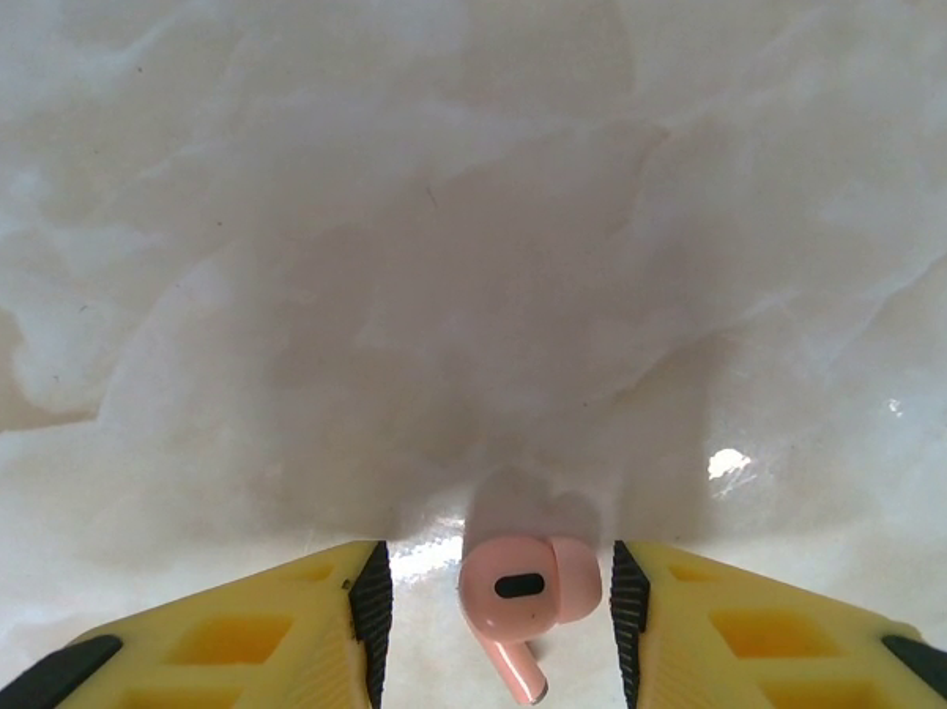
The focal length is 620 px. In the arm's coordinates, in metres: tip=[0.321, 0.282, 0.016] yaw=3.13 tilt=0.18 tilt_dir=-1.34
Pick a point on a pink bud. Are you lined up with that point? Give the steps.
Pink bud: pixel (528, 583)
Spot straight below the gripper: (504, 571)
Offset right in the picture ~ 0.004 m
Offset up in the picture ~ 0.000 m
Picture right, in the arm's axes = (cos(yaw), sin(yaw)) = (cos(3.13), sin(3.13)) = (-1.000, 0.012)
Picture up, in the arm's axes = (-sin(yaw), cos(yaw)) = (-0.012, -1.000)
Move = offset right * picture right + offset up * picture up = 0.004 * (-1.000, 0.012) + 0.000 * (-0.012, -1.000) = (-0.004, 0.000) m
Target = tip + move = (0.321, 0.282) + (-0.004, 0.000) = (0.317, 0.282) m
Length of the move = sqrt((-0.004)**2 + 0.000**2) = 0.004 m
Lined up (within 0.02 m)? 0.004 < 0.02, so yes
